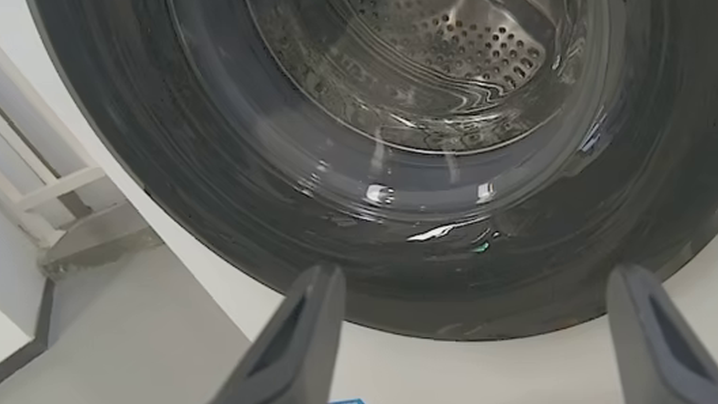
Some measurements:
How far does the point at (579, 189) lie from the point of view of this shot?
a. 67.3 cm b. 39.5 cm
b.
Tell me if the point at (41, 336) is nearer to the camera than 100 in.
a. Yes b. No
a.
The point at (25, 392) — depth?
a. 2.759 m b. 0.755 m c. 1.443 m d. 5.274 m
c.
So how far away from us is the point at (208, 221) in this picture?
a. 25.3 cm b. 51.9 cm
b.
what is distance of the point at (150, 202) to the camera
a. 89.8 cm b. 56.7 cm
b.
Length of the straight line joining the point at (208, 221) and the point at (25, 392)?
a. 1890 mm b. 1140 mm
b.
